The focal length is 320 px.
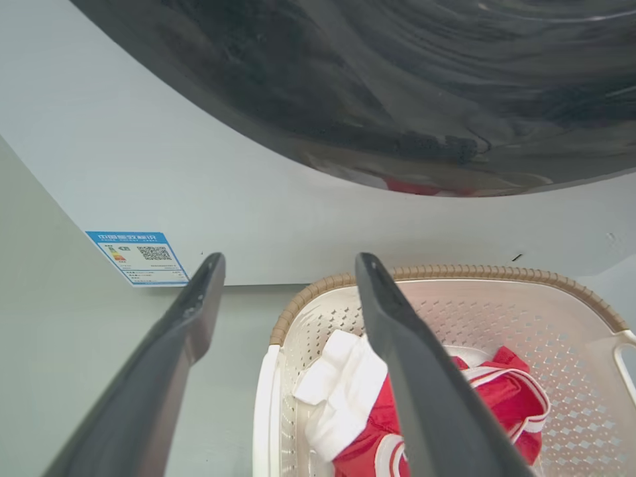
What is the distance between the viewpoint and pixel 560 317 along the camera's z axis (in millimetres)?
293

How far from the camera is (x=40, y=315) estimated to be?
35.6cm

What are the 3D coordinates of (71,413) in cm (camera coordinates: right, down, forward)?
(-26.1, 18.6, 30.5)

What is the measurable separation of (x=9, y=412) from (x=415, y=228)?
18.03 inches

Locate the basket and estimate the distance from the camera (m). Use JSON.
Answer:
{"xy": [460, 271], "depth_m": 0.281}

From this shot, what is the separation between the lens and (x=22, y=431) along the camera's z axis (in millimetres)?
288

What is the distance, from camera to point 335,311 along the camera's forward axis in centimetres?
29.2

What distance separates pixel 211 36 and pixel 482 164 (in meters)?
0.162

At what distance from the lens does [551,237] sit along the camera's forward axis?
13.35 inches

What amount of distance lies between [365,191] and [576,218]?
0.213 m

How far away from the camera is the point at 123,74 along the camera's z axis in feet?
0.529

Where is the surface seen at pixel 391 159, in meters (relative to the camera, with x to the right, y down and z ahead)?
(0.041, -0.044, 0.190)

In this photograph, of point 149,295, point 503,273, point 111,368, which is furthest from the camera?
point 149,295

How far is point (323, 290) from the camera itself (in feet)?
0.879

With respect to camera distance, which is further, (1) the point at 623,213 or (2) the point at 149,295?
(2) the point at 149,295

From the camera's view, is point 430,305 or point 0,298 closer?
point 430,305

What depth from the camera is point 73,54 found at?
0.494ft

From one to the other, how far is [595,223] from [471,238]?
0.387 feet
